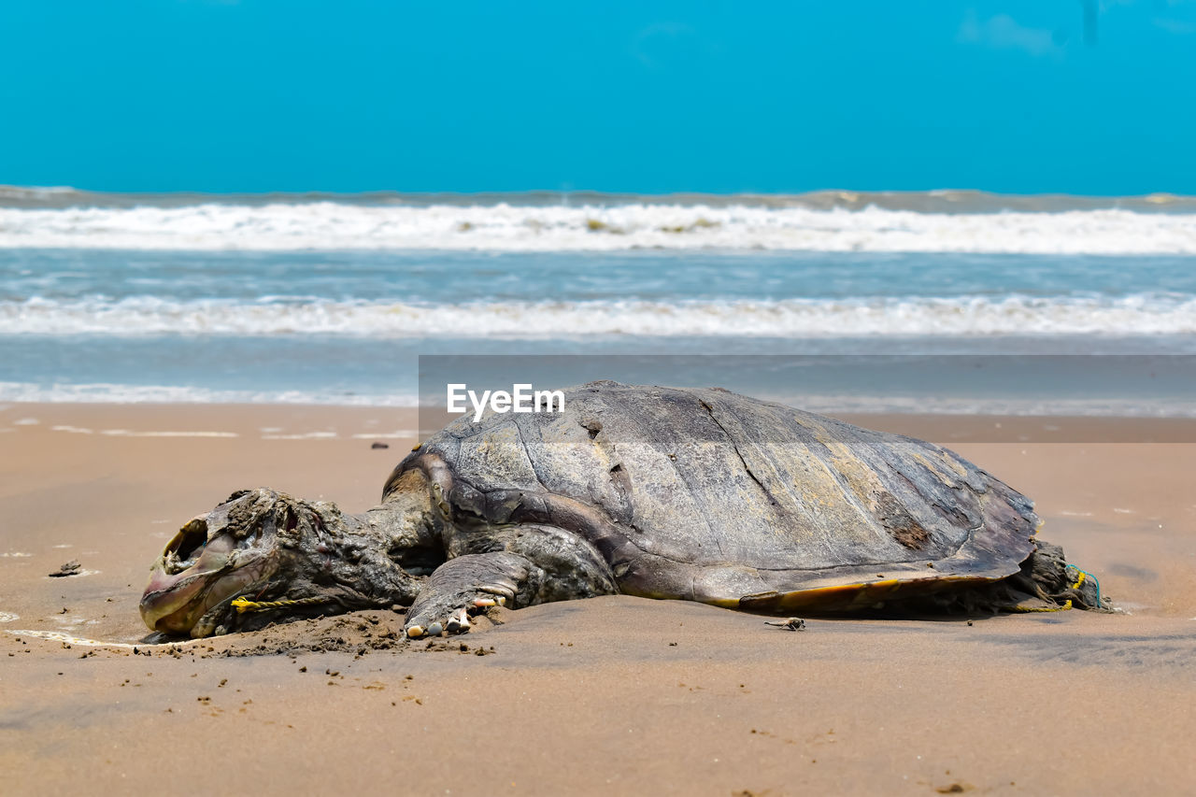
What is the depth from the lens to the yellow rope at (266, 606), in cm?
331.1
